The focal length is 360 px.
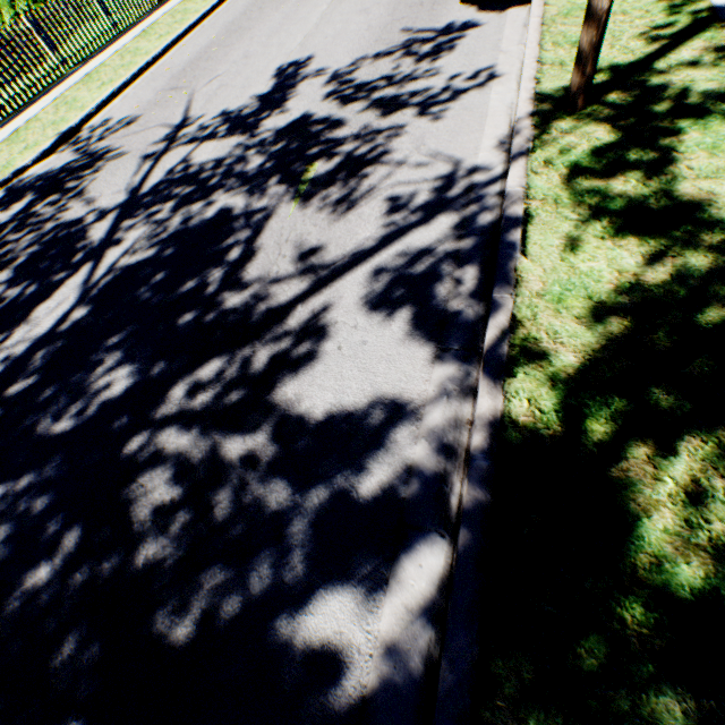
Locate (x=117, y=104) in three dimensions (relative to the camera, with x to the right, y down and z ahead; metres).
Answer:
(-5.47, -5.75, 8.09)

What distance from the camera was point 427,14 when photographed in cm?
671

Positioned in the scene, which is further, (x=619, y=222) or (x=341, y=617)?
(x=619, y=222)

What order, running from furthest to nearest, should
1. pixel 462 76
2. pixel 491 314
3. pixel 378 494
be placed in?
pixel 462 76 > pixel 491 314 > pixel 378 494

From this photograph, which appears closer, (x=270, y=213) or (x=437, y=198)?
(x=437, y=198)

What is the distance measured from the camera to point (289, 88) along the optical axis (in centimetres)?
632

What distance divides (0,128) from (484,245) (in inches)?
481

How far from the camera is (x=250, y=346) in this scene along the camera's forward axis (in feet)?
11.0

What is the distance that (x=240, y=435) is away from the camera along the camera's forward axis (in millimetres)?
2883

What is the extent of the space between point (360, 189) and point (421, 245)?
1.29 meters

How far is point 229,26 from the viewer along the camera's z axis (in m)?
9.38

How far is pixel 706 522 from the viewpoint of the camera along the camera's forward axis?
186 cm

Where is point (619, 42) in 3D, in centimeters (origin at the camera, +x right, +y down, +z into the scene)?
(318, -397, 449)

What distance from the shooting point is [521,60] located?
5.05m

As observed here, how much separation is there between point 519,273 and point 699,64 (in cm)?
353

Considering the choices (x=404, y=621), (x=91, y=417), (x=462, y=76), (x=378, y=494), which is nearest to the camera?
(x=404, y=621)

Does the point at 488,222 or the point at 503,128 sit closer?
the point at 488,222

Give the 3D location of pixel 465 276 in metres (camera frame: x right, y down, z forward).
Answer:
(0.91, -0.76, 3.23)

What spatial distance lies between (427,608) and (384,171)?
436cm

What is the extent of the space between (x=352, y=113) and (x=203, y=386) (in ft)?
15.0

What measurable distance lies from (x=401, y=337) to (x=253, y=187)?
130 inches

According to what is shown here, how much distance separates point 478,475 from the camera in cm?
223

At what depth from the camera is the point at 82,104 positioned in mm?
8289
